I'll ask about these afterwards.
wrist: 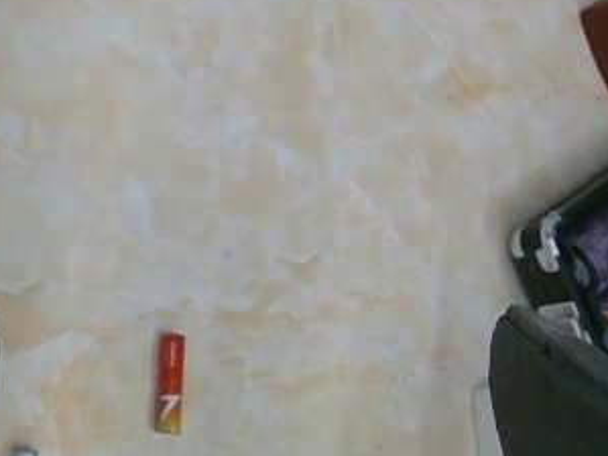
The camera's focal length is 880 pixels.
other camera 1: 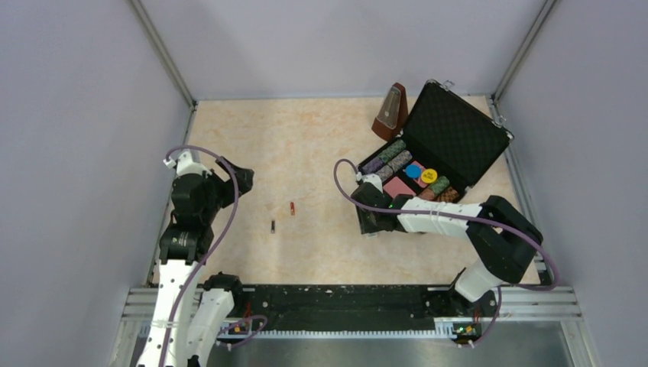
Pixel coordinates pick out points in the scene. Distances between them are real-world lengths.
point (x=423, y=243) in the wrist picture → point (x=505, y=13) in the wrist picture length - 0.18m
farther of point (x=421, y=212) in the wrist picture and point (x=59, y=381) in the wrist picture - point (x=421, y=212) in the wrist picture
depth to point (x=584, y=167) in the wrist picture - 0.60m
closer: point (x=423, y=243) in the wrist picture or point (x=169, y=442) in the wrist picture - point (x=169, y=442) in the wrist picture
